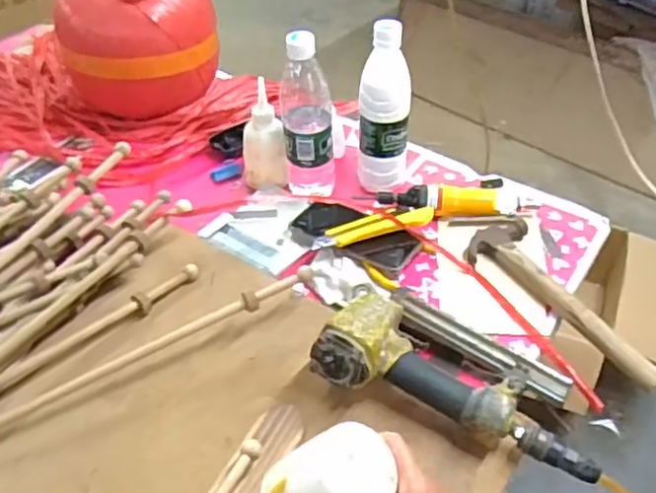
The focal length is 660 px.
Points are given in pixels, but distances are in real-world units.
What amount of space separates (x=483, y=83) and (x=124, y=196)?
1376 millimetres

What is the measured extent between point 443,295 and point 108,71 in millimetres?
535

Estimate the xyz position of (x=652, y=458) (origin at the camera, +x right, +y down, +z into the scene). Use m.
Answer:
(0.619, 0.406, 1.242)

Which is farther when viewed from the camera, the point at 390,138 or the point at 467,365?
the point at 390,138

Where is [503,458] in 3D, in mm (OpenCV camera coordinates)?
(162, 196, 604)

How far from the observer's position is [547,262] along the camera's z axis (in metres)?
0.783

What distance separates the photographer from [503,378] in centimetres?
64.3

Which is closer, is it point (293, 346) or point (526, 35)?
point (293, 346)

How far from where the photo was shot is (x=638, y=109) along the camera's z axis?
1.699m

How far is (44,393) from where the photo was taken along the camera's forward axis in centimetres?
66.0

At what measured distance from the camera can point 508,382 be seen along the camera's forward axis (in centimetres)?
63.8

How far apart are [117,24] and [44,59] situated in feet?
0.998

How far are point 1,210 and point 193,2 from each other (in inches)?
15.20

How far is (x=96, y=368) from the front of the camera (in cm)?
67.9

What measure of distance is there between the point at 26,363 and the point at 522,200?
0.603 meters

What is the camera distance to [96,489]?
0.594 meters

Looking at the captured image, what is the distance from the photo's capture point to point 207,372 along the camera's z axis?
0.675 meters

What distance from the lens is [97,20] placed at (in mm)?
873

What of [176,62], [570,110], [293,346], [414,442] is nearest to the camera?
[414,442]

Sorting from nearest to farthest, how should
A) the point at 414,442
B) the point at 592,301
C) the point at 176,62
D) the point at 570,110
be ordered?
the point at 414,442
the point at 176,62
the point at 592,301
the point at 570,110

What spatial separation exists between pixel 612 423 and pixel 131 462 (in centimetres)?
103.8

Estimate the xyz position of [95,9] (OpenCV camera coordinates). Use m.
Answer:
(-0.300, -0.305, 0.873)
